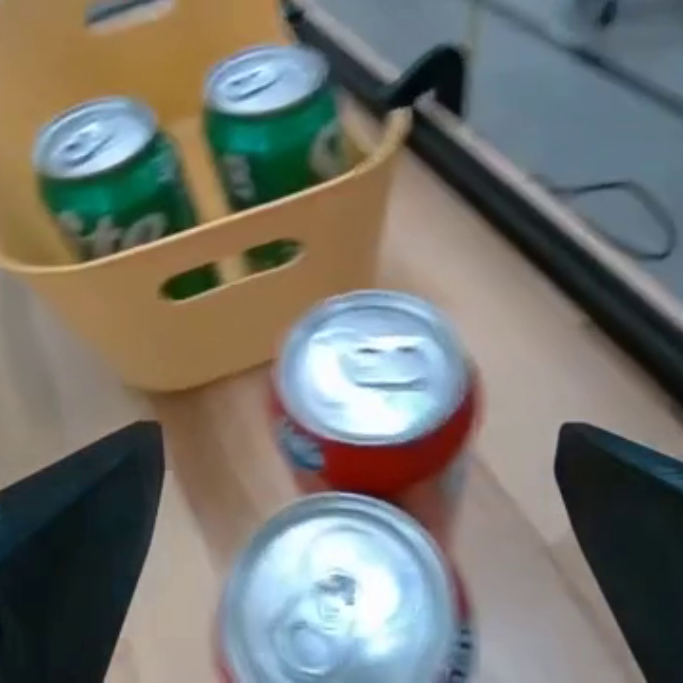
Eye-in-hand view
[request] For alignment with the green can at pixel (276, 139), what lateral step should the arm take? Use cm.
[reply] left by 2.3 centimetres
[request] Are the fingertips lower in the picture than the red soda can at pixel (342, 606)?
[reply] no
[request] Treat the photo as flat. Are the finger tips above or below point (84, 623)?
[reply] above
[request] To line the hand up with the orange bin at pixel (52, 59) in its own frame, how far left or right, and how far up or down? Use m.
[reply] left by 0.180 metres; up by 0.091 metres
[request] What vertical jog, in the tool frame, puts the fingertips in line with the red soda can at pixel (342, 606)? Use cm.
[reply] down by 4.0 centimetres
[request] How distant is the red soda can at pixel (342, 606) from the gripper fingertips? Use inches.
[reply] 1.6 inches
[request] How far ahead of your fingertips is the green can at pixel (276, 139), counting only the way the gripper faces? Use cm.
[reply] 16.3 centimetres
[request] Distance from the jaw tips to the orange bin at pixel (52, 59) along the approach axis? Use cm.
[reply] 35.4 centimetres
